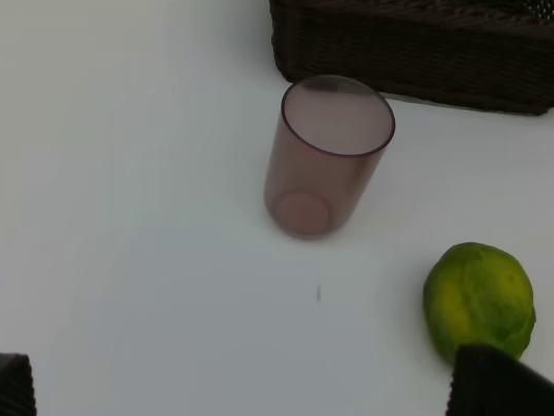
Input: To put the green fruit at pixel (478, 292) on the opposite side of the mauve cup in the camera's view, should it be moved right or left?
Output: Left
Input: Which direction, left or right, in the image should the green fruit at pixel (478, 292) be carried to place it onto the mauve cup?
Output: Left
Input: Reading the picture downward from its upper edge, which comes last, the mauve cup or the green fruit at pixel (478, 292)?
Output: The green fruit
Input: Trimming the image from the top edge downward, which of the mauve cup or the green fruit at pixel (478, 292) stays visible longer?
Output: The green fruit
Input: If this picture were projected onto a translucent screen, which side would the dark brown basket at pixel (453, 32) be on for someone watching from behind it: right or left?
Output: Left
